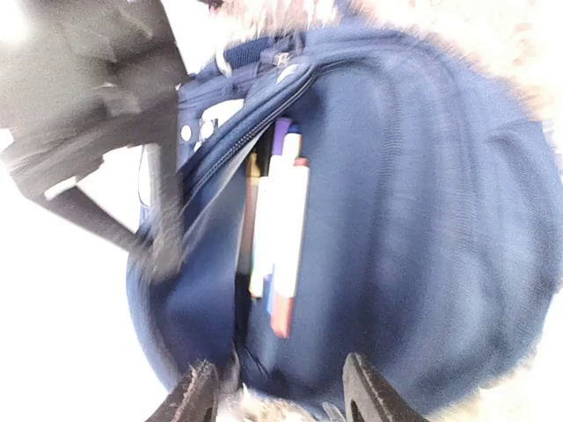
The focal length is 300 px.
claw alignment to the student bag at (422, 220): Right 74 millimetres, up 25 millimetres.
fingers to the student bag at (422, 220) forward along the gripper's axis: 67 millimetres.
